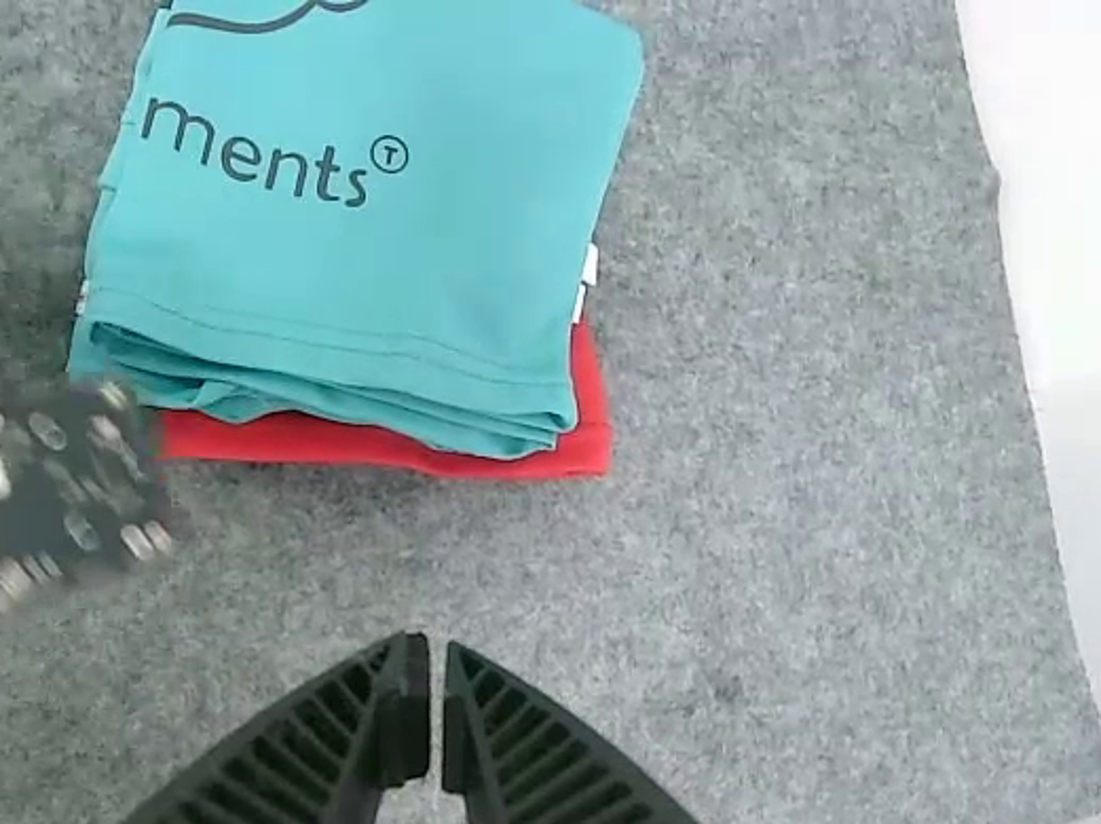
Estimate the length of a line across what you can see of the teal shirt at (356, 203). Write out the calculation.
Real span ≈ 14.5 cm
Opposite edges: (104, 167), (591, 238)
Apparent span = √((591 − 104)² + (238 − 167)²) = 492 px
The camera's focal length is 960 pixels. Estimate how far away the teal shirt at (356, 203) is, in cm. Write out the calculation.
Depth = focal length × real span / apparent span = 960 × 14.5 / 492 = 28.3 cm
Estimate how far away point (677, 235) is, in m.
0.375
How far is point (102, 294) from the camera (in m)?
0.252
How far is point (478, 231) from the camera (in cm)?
29.2
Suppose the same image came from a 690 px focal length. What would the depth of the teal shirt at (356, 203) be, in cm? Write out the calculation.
Depth = focal length × real span / apparent span = 690 × 14.5 / 492 = 20.3 cm
